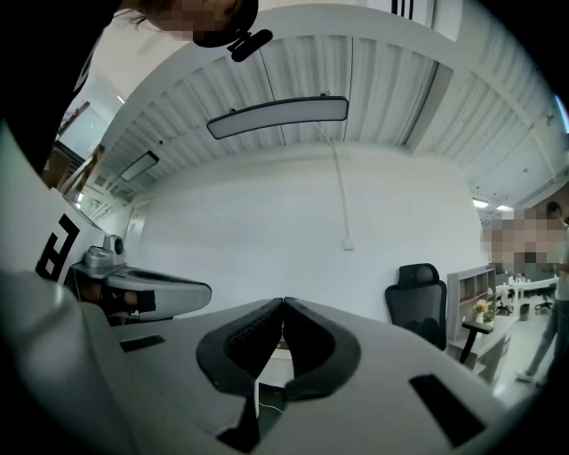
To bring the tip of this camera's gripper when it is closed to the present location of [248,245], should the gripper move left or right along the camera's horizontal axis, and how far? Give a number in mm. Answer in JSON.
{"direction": "left", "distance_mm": 314}

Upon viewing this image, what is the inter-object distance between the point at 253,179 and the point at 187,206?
0.96 meters

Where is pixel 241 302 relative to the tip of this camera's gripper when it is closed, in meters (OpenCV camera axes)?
(-0.355, 0.548, 0.911)

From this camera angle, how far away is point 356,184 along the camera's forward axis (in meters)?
1.15

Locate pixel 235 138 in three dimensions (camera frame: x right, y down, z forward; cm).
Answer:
(-61.7, -115.7, 142.3)

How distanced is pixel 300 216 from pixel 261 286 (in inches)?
26.56

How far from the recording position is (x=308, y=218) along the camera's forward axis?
1.14 metres

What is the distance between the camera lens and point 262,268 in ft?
3.53

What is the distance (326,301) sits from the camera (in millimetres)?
907

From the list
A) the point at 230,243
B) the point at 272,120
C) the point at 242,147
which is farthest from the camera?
the point at 242,147

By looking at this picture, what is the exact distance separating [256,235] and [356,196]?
0.97 metres

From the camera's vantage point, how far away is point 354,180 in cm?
116.8

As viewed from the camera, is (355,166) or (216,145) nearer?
(355,166)

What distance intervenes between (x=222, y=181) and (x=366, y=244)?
5.436ft

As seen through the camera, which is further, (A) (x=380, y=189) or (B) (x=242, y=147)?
(B) (x=242, y=147)

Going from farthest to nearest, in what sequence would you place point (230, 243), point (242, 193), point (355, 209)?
point (242, 193)
point (230, 243)
point (355, 209)

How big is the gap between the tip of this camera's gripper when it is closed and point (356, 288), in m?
1.03

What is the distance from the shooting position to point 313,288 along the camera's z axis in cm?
95.7

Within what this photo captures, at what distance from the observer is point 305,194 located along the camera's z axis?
1.22 m

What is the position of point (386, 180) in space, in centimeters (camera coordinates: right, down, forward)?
(101.4, -50.0, 110.7)

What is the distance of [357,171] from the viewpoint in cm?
119.2

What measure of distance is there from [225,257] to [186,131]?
5.331 feet

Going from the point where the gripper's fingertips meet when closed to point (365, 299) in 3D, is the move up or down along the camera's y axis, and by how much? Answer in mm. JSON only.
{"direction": "down", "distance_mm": 466}

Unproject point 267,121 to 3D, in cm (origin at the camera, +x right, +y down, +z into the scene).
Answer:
(-13.7, -86.1, 87.7)

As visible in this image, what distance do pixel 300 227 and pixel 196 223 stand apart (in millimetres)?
1173

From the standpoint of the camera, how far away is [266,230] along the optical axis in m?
1.18

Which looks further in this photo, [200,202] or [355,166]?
[200,202]
